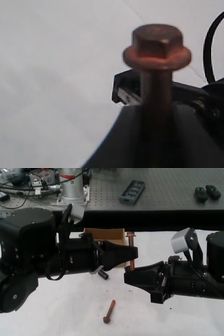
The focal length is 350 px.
[request] How do the copper bolt at x=157, y=51 and the spot at x=222, y=113 compare, which is closer to the camera?
[reply] The copper bolt at x=157, y=51.
[request] Depth-wise, the spot at x=220, y=125 or the spot at x=39, y=74: which comes first?
[reply] The spot at x=220, y=125.
[request] Estimate how far from the lens the spot at x=105, y=43 is. (in centimeters)
[reply] Approximately 60.5 centimetres.
